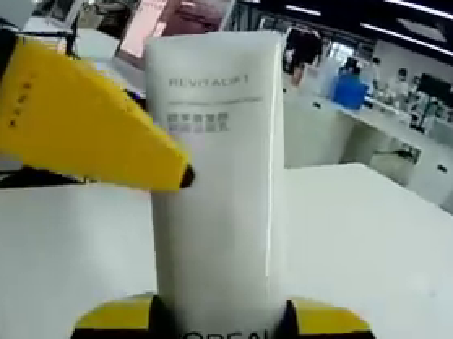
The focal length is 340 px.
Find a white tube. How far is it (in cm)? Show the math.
Location: (215, 85)
Edge pixels: (156, 263), (281, 259)
Apparent size = √((281 − 156)² + (263 − 259)²) = 125 px
Real size ≈ 3.9 cm
Depth = focal length × real size / apparent size = 340 × 3.9 / 125 = 10.6 cm
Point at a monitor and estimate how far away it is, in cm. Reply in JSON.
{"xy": [171, 8], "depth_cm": 68.2}
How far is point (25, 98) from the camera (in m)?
0.080
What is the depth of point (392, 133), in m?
2.397
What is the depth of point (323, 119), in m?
2.707
